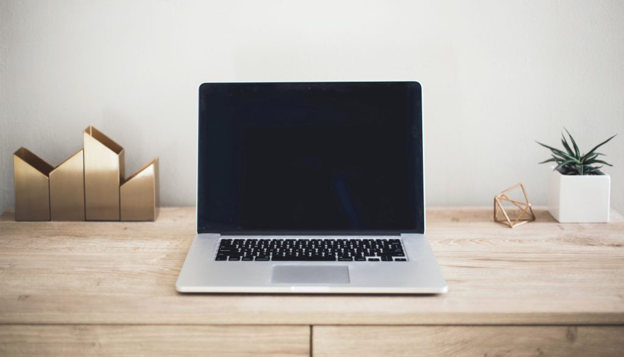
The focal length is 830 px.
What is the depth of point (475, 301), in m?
1.085
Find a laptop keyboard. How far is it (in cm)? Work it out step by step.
Location: (312, 249)
Edges: (216, 251), (404, 251)
Apparent span = 404 - 216 = 188 px
Actual span ≈ 27.7 cm
Distance = focal length · actual span / apparent span = 830 · 27.7 / 188 = 122.3 cm
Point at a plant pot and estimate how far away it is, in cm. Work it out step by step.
Location: (579, 198)
Edges: (548, 193), (609, 202)
Apparent span = √((609 - 548)² + (202 - 193)²) = 62 px
Actual span ≈ 10.0 cm
Distance = focal length · actual span / apparent span = 830 · 10.0 / 62 = 133.9 cm
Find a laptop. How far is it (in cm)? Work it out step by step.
Location: (311, 190)
Edges: (198, 193), (423, 188)
Apparent span = √((423 - 198)² + (193 - 188)²) = 225 px
Actual span ≈ 35.1 cm
Distance = focal length · actual span / apparent span = 830 · 35.1 / 225 = 129.5 cm
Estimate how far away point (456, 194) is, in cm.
146.6
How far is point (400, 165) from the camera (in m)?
1.292
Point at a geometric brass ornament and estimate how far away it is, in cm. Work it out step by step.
Location: (85, 184)
Edges: (14, 184), (158, 185)
Apparent span = √((158 - 14)² + (185 - 184)²) = 144 px
Actual span ≈ 23.6 cm
Distance = focal length · actual span / apparent span = 830 · 23.6 / 144 = 136.0 cm
